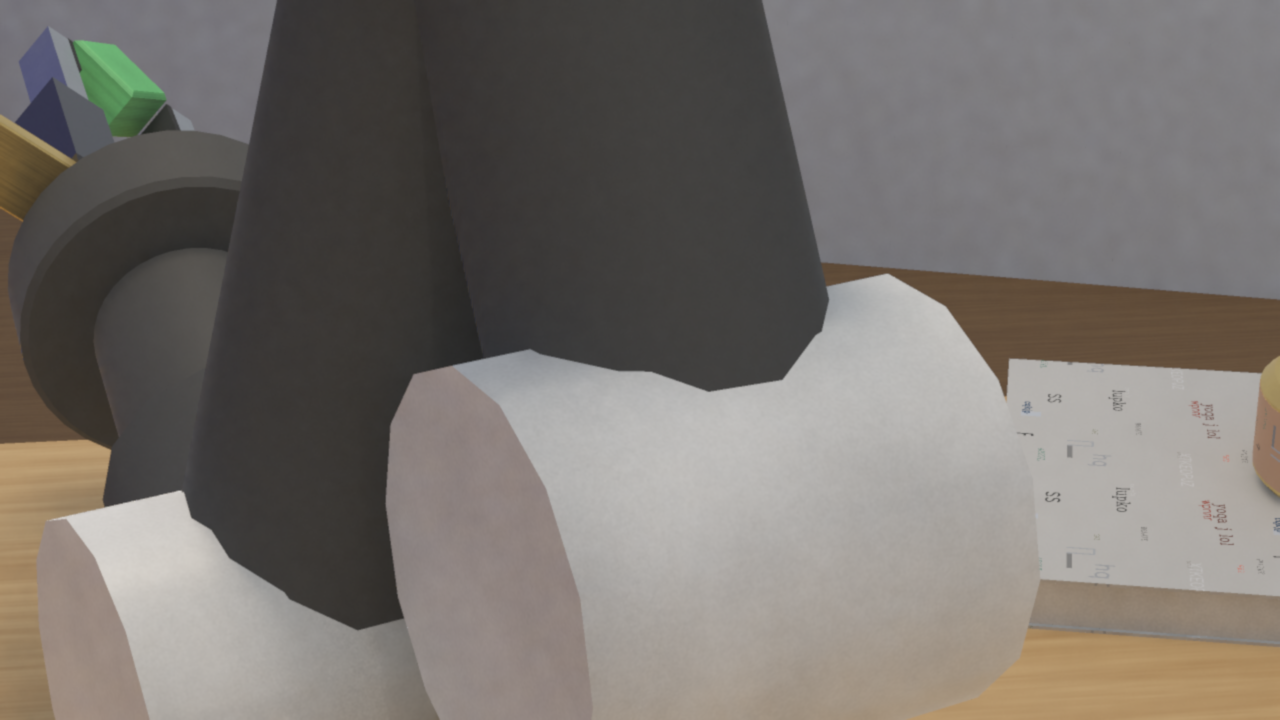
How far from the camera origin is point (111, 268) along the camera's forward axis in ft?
2.012

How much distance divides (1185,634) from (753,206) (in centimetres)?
33.9

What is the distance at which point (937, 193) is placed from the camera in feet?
9.345

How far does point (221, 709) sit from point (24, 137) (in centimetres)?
21.0

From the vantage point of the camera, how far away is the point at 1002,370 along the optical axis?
2.614 meters

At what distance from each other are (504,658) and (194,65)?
266.9 cm

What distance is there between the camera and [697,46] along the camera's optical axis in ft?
1.395

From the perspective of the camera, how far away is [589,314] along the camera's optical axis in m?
0.422

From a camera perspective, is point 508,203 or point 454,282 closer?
point 508,203

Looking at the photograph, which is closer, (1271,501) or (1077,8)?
(1271,501)

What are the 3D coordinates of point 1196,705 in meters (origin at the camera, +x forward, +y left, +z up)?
(0.683, -0.154, -0.096)

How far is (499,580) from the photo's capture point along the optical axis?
422mm

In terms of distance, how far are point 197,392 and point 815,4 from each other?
230.5 cm

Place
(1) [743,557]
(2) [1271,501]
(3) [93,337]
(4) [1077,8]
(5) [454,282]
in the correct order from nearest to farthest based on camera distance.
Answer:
(1) [743,557]
(5) [454,282]
(3) [93,337]
(2) [1271,501]
(4) [1077,8]

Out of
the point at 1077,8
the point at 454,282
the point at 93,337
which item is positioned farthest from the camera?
the point at 1077,8

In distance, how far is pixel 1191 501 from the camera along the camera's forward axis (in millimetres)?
763

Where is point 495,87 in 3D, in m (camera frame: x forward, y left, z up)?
(0.426, 0.025, 0.047)

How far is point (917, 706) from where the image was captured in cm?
45.0

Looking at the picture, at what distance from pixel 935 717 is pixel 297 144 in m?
0.298

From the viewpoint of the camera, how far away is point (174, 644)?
1.532ft

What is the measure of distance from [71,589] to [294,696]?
57 mm

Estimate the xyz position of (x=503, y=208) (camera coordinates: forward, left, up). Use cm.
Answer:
(42.8, 2.4, 2.6)
